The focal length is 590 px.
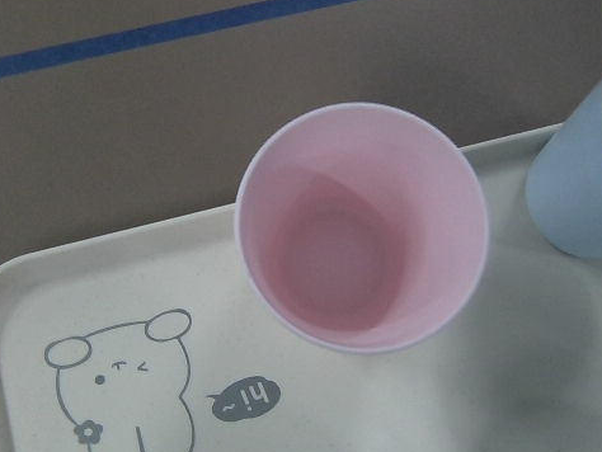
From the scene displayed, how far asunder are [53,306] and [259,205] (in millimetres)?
109

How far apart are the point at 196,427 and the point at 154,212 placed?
9.2cm

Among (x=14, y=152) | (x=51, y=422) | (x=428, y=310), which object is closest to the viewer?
(x=428, y=310)

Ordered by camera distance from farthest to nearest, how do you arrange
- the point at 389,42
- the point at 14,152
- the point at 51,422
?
the point at 389,42 > the point at 14,152 > the point at 51,422

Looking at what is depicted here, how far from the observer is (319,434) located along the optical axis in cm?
24.2

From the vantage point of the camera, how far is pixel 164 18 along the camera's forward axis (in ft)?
0.92

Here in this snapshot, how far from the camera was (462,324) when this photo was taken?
254 millimetres

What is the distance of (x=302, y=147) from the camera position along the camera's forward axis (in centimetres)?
19.5

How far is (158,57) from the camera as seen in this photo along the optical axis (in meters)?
0.28

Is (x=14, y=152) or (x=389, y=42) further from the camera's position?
(x=389, y=42)

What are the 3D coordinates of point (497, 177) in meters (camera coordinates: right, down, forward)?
(0.090, -0.022, 0.268)

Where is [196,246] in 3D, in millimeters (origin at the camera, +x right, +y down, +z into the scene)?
(-45, 9, 255)

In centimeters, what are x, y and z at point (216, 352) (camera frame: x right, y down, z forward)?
(-3.5, 5.3, 24.7)

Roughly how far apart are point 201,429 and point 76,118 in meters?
0.15

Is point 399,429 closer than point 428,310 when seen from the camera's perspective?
No

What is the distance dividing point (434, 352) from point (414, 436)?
0.117 feet

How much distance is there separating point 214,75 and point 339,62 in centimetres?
5.9

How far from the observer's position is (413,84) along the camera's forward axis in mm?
279

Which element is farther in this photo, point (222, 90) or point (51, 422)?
point (222, 90)

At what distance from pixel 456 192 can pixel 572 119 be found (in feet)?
0.21

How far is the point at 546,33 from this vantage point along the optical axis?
28.9cm

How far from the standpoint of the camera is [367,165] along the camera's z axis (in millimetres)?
217

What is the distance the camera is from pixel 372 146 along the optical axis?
0.663 ft
